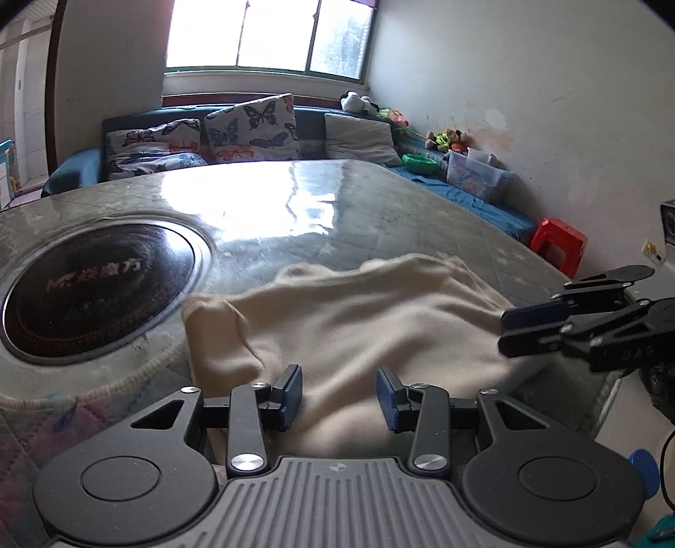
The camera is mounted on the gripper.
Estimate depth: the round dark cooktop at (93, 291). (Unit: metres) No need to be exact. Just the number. 0.2
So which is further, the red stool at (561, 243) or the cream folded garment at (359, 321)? red stool
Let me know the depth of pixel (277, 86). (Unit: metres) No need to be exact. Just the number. 2.3
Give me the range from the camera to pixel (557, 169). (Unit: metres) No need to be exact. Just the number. 1.5
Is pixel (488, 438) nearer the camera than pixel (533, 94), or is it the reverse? pixel (488, 438)
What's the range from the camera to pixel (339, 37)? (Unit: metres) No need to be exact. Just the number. 2.3
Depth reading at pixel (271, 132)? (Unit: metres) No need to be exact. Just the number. 1.8
